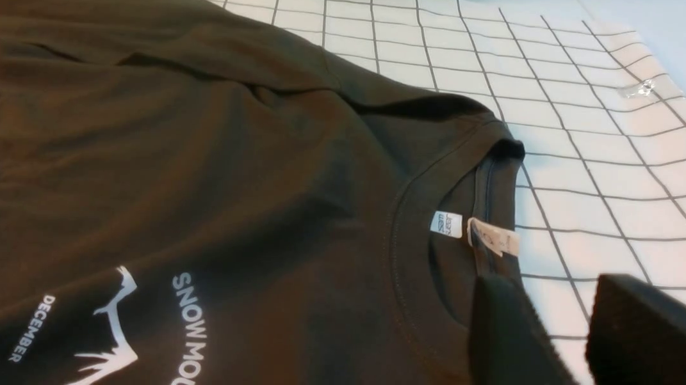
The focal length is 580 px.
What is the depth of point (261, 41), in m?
0.463
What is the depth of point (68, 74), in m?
0.403
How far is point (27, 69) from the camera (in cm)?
39.9
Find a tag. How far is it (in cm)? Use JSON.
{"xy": [447, 222], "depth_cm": 34.0}
